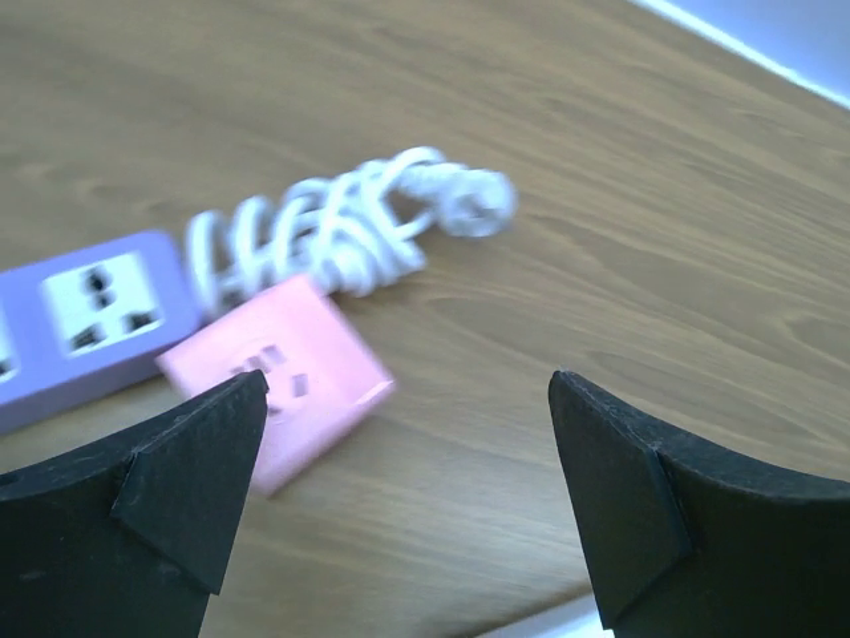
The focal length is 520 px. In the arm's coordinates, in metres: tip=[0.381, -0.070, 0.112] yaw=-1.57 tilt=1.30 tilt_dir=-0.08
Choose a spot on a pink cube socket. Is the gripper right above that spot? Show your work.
Pink cube socket: at (286, 386)
Spot straight below the gripper: (355, 442)
Offset right in the image ≈ -0.034 m
Offset up in the image ≈ 0.007 m
Image right, in the arm's axes = (cos(yaw), sin(yaw)) = (cos(-1.57), sin(-1.57)) = (0.001, -1.000)
Image up, in the arm's axes = (-sin(yaw), cos(yaw)) = (1.000, 0.001)
Move = offset right * image right + offset up * image up = -0.034 * (0.001, -1.000) + 0.007 * (1.000, 0.001) = (0.007, 0.034) m
New position = tip + move = (0.381, -0.070) + (0.007, 0.034) = (0.388, -0.036) m
Distance to move = sqrt(0.007^2 + 0.034^2) = 0.035 m
Lined up (within 0.02 m)? 0.035 >= 0.02, so no
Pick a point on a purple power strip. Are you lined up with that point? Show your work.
Purple power strip: at (80, 313)
Spot straight below the gripper: (355, 442)
Offset right in the image ≈ -0.111 m
Offset up in the image ≈ 0.036 m
Image right, in the arm's axes = (cos(yaw), sin(yaw)) = (cos(-1.57), sin(-1.57)) = (0.001, -1.000)
Image up, in the arm's axes = (-sin(yaw), cos(yaw)) = (1.000, 0.001)
Move = offset right * image right + offset up * image up = -0.111 * (0.001, -1.000) + 0.036 * (1.000, 0.001) = (0.036, 0.111) m
New position = tip + move = (0.381, -0.070) + (0.036, 0.111) = (0.417, 0.041) m
Distance to move = sqrt(0.036^2 + 0.111^2) = 0.117 m
Lined up (within 0.02 m)? 0.117 >= 0.02, so no
